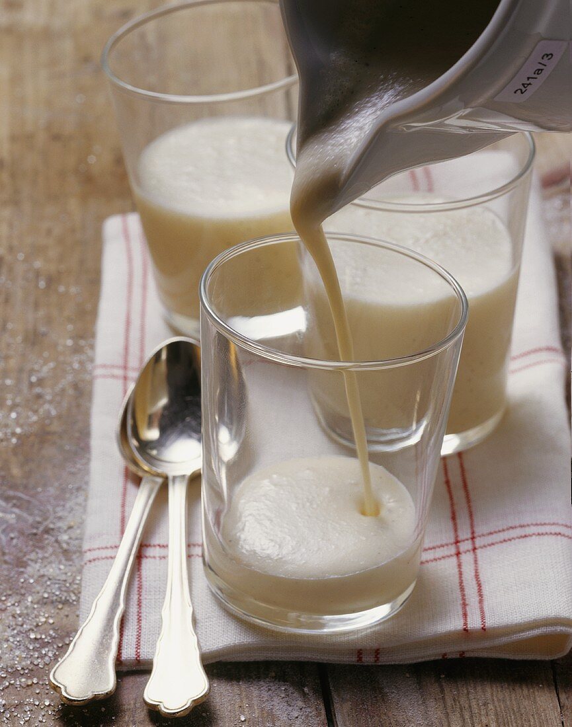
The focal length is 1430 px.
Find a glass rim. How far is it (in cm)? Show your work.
Location: (323, 363)
Endpoints: (201, 299), (465, 319)
Apparent span = √((465 - 201)² + (319 - 299)²) = 265 px
Actual span ≈ 7.7 cm
Depth = focal length · actual span / apparent span = 1430 · 7.7 / 265 = 41.6 cm
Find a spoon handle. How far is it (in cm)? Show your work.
Location: (176, 625)
Endpoints: (176, 714), (178, 477)
Apparent span = √((178 - 176)² + (714 - 477)²) = 237 px
Actual span ≈ 7.3 cm
Depth = focal length · actual span / apparent span = 1430 · 7.3 / 237 = 44.0 cm
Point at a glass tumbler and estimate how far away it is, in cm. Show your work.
Location: (308, 429)
Endpoints: (299, 630), (342, 234)
Apparent span = √((342 - 299)² + (630 - 234)²) = 398 px
Actual span ≈ 12.4 cm
Depth = focal length · actual span / apparent span = 1430 · 12.4 / 398 = 44.6 cm
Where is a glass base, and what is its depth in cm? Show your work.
Location: (299, 618)
Endpoints: (219, 600), (398, 610)
Apparent span = √((398 - 219)² + (610 - 600)²) = 179 px
Actual span ≈ 5.6 cm
Depth = focal length · actual span / apparent span = 1430 · 5.6 / 179 = 44.7 cm
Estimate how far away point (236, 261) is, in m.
0.44
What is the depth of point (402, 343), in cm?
48.0
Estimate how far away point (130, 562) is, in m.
0.47
